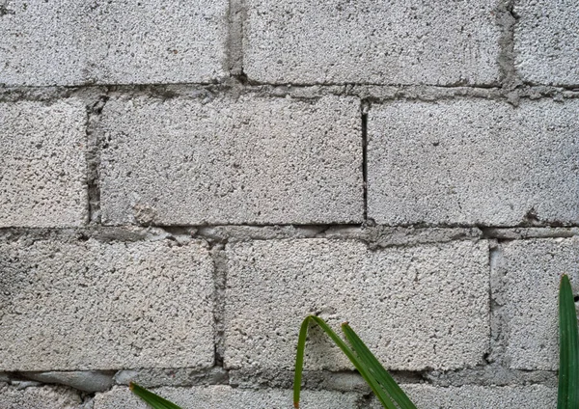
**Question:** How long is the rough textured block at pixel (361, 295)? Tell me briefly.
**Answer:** Estimated 0.40m.

